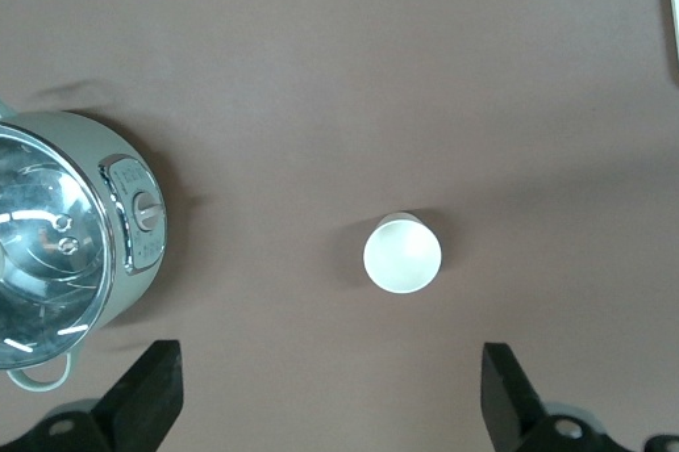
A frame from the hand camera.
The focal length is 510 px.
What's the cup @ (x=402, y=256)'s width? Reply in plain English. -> roughly 7.7 centimeters
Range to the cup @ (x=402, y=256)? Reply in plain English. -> Depth: 51.1 centimeters.
